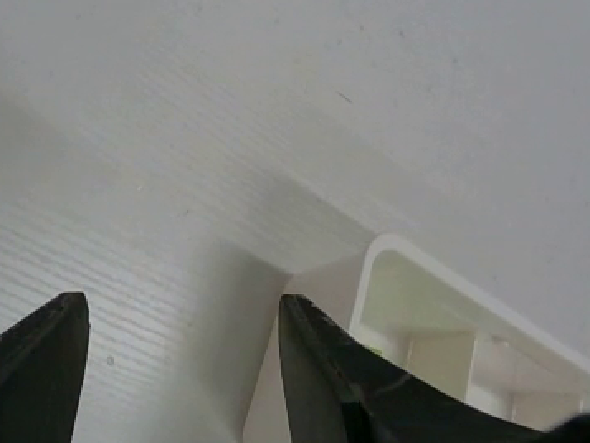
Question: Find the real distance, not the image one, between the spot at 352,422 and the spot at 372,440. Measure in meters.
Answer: approximately 0.008m

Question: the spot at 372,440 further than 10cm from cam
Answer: no

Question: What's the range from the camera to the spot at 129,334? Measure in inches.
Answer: approximately 9.4in

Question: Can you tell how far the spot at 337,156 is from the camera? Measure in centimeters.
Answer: approximately 32.4cm

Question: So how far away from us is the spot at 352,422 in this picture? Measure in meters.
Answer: approximately 0.081m

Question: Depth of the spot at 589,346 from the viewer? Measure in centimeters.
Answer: approximately 43.2cm

